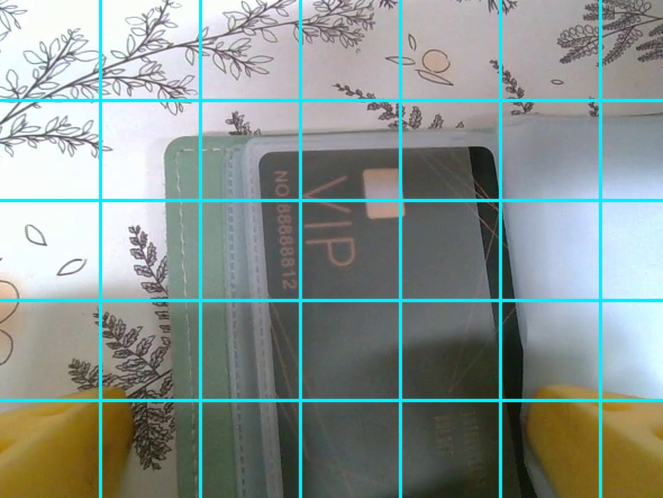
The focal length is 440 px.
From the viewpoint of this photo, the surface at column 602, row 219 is 4 in away.
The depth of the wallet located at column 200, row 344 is 4 in.
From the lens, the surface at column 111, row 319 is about 4 in away.
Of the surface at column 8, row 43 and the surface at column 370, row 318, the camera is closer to the surface at column 370, row 318.
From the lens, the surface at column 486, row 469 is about 3 in away.
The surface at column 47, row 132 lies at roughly 4 in from the camera.
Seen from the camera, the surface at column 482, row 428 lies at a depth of 4 in.
